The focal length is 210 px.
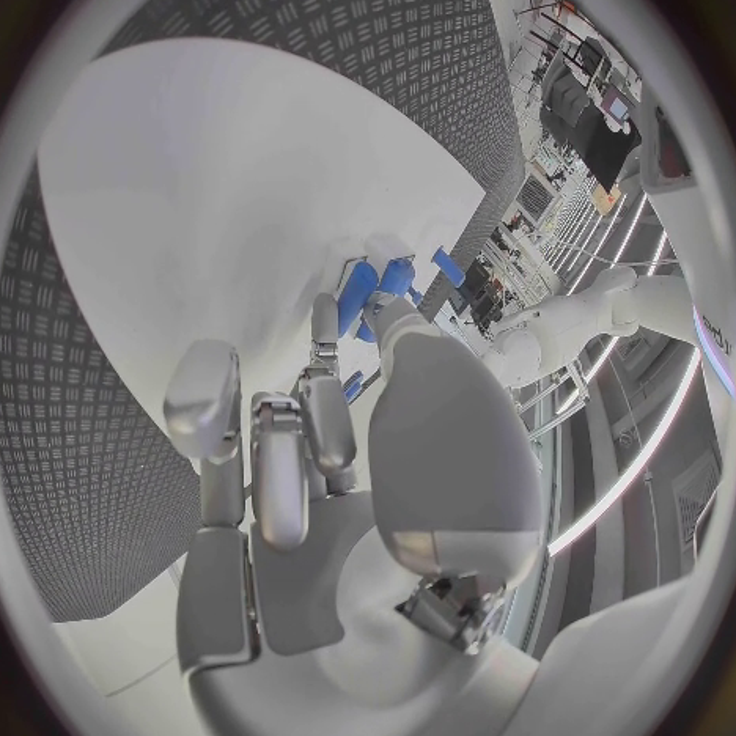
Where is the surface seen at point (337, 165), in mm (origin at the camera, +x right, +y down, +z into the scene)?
(-13, -71, 76)

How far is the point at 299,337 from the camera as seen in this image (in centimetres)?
14.4

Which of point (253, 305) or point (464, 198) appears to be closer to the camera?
point (253, 305)

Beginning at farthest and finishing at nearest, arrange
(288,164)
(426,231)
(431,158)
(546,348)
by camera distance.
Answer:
(546,348) > (426,231) > (431,158) > (288,164)

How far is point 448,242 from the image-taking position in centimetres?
25.8

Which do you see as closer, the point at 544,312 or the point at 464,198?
the point at 464,198

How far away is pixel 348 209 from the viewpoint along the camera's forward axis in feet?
0.32

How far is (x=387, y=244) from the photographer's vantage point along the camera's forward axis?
14.4 centimetres

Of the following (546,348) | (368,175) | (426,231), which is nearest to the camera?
(368,175)

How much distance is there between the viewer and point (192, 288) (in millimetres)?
61

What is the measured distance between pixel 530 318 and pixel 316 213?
16.31 inches

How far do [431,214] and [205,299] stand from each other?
18.3 centimetres

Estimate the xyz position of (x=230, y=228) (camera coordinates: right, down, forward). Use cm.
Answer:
(-4.9, -4.0, 6.0)

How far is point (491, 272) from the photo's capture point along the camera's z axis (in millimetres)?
1653

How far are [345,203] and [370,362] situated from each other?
30.6cm

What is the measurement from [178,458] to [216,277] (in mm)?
130

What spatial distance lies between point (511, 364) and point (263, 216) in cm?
38.9

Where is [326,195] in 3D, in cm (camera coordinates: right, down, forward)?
(-1.8, -6.3, 8.3)

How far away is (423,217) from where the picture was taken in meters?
0.16

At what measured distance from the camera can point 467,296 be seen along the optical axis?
69.57 inches

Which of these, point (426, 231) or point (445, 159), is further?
point (426, 231)

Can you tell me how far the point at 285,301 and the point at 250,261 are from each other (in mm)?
34

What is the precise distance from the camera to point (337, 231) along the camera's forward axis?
104 mm
